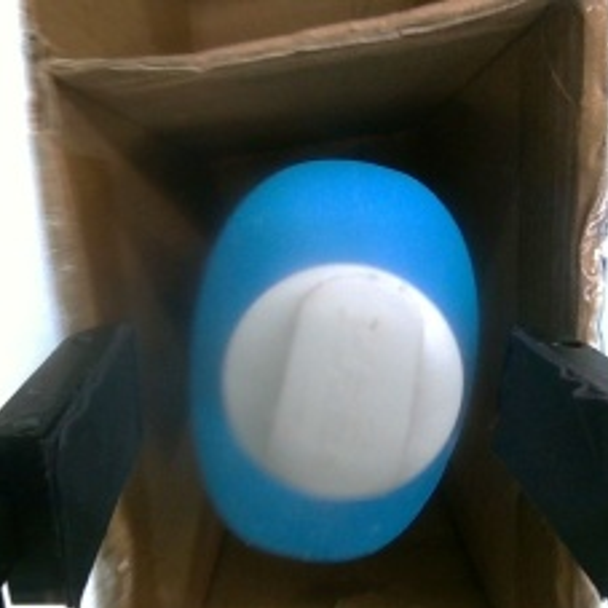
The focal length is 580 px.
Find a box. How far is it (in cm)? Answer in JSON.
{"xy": [199, 92], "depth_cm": 11.2}
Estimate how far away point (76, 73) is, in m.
0.104
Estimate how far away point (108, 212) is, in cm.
12.6
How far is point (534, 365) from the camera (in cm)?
8.5
